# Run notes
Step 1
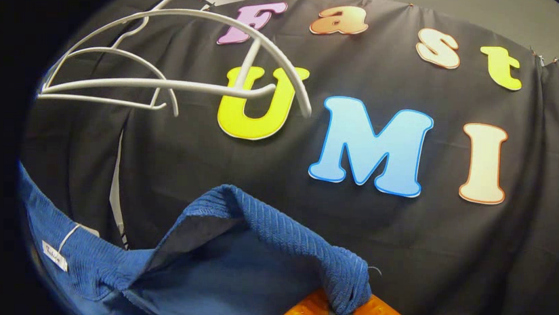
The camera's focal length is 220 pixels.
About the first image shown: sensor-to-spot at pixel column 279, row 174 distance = 66cm.
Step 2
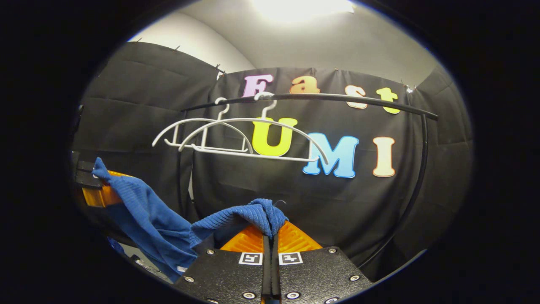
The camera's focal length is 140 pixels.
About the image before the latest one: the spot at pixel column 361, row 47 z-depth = 66cm.
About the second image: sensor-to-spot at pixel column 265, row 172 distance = 88cm.
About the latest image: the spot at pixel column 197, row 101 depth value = 99cm.
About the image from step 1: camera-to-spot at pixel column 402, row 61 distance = 60cm.
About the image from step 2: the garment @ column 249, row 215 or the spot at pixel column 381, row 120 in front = The garment @ column 249, row 215.
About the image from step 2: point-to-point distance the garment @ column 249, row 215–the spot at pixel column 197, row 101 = 125cm.
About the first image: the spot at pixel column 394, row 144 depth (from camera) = 57cm.
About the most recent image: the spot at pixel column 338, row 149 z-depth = 78cm.
